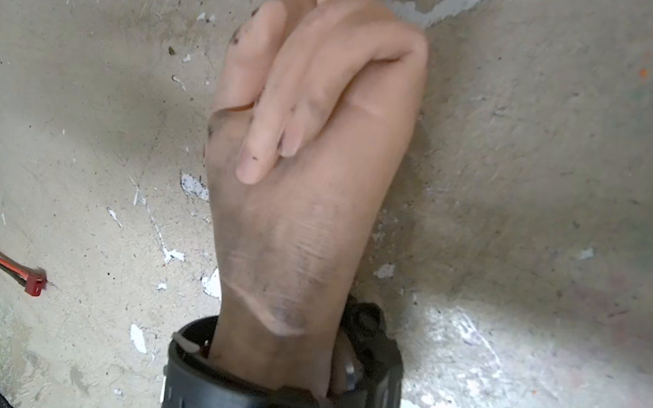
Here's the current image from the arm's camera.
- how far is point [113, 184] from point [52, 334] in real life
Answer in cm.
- about 12.9 cm
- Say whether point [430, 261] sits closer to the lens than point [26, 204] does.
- yep
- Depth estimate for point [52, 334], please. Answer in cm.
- about 26.0 cm
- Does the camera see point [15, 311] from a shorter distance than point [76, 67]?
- nope
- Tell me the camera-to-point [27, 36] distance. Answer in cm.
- about 25.0 cm
